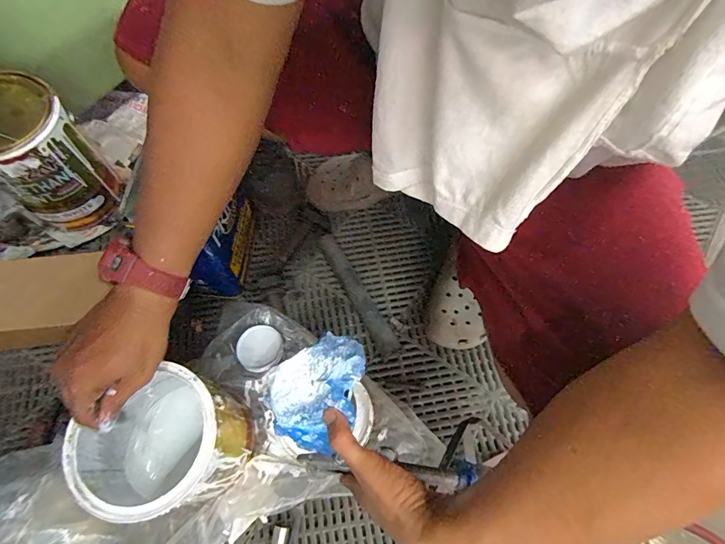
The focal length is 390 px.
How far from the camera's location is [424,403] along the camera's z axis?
0.641 metres

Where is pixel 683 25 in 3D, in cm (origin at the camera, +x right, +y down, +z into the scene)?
(12.8, -9.8, 16.8)

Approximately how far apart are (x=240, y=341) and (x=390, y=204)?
1.251ft

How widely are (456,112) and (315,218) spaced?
0.523m

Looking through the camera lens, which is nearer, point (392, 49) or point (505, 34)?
point (505, 34)

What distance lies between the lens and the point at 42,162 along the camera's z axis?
1.905 feet

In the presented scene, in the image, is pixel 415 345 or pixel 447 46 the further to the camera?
pixel 415 345

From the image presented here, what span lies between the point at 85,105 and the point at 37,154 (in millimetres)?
291

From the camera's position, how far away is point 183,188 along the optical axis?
0.342 m

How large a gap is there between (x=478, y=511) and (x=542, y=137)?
0.243m

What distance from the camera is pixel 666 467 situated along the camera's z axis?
19.2cm

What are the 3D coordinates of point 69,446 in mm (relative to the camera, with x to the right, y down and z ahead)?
(-316, 188, 405)

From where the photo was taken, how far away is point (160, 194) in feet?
1.124

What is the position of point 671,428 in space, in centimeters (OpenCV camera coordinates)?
(14.7, 7.5, 19.2)

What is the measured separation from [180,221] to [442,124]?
238mm

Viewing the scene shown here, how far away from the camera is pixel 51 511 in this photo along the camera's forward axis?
455mm

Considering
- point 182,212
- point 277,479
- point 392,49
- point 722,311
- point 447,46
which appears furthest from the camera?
point 277,479

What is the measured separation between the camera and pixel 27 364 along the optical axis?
2.104ft

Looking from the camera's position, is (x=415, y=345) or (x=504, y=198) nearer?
(x=504, y=198)

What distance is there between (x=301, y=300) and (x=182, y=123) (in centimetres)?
43.5

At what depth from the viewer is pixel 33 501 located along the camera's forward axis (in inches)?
17.62

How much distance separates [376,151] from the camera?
350mm

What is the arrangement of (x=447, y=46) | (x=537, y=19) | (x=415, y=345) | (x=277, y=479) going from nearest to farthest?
(x=537, y=19) → (x=447, y=46) → (x=277, y=479) → (x=415, y=345)
